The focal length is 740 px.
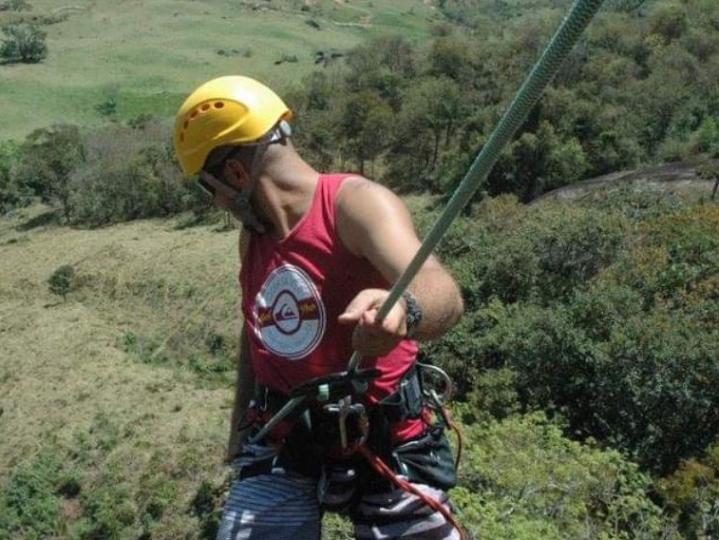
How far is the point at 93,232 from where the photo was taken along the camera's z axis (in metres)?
50.5

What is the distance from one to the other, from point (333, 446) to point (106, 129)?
6524 centimetres

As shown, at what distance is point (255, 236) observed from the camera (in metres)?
3.14

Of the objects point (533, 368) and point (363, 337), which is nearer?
point (363, 337)

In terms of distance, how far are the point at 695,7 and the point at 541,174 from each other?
37328 mm

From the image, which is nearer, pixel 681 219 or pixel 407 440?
pixel 407 440

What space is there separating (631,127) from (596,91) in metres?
3.98

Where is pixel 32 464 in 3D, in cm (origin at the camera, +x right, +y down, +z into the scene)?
(-1055, 628, 2306)

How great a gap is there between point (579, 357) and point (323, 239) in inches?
667

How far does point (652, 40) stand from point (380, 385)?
63.0 metres

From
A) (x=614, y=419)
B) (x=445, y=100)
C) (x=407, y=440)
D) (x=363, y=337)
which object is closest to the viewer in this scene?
(x=363, y=337)

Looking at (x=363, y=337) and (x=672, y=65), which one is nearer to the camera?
(x=363, y=337)

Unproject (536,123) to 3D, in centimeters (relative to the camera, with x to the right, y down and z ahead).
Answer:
(1016, -851, 4433)

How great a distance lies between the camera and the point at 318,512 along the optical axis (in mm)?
3105

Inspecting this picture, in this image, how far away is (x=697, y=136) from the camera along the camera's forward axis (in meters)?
44.9

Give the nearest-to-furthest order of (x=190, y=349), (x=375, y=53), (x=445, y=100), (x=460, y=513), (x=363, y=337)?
(x=363, y=337) < (x=460, y=513) < (x=190, y=349) < (x=445, y=100) < (x=375, y=53)

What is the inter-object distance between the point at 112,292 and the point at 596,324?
1116 inches

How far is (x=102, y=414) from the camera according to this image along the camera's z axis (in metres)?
25.8

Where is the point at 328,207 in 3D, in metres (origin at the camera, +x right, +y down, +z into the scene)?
(-0.12, -0.24, 2.81)

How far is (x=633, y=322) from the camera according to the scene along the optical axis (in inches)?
719

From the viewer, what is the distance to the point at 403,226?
2.62 meters

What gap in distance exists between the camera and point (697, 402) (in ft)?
55.0

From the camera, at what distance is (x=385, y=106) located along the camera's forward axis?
169 feet
